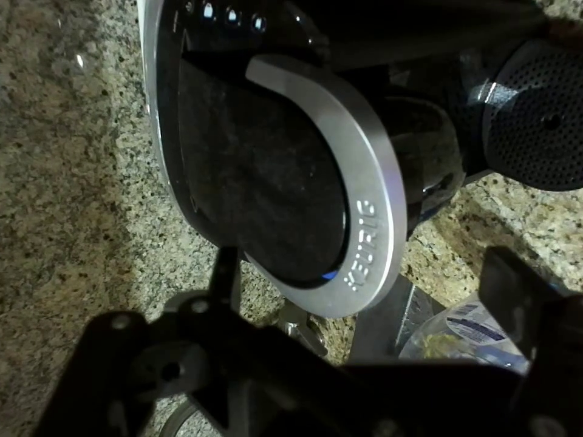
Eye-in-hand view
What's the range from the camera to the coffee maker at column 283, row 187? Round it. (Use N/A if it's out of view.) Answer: Approx. 22 cm.
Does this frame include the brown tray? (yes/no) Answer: No.
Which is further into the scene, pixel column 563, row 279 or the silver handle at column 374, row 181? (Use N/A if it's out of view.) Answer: Pixel column 563, row 279.
